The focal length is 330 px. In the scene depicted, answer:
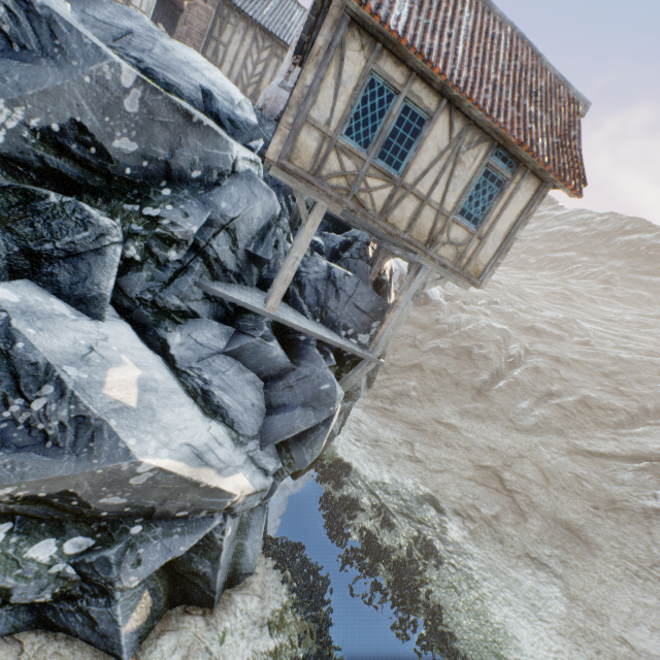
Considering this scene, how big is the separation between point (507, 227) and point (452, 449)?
50.0ft

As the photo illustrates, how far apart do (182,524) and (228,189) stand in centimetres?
713

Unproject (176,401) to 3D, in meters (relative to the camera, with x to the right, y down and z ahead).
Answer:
(-3.00, 1.40, 6.46)

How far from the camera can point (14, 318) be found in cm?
412

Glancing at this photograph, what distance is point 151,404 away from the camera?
569cm

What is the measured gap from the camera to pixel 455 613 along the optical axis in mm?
11125

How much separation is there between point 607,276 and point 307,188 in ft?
308

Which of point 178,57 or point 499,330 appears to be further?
point 499,330

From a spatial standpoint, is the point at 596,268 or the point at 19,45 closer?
the point at 19,45

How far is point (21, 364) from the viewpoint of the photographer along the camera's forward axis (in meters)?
4.13

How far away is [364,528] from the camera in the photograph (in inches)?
503

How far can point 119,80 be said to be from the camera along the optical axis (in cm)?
500

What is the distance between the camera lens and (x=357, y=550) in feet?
38.4

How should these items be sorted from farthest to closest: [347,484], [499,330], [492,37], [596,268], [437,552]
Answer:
[596,268] → [499,330] → [347,484] → [437,552] → [492,37]

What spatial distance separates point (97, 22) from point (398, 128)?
647 centimetres

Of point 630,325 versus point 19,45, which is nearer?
point 19,45

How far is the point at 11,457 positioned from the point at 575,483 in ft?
81.4

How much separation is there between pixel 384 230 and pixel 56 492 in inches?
304

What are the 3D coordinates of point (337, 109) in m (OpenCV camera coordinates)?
(0.16, -4.46, 6.69)

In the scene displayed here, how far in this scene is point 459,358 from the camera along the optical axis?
29.2m

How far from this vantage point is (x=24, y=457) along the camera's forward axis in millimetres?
4281

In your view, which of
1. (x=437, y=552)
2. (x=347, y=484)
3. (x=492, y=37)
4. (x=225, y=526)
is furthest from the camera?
(x=347, y=484)

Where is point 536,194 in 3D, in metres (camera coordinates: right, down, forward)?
(5.15, -3.38, 8.22)
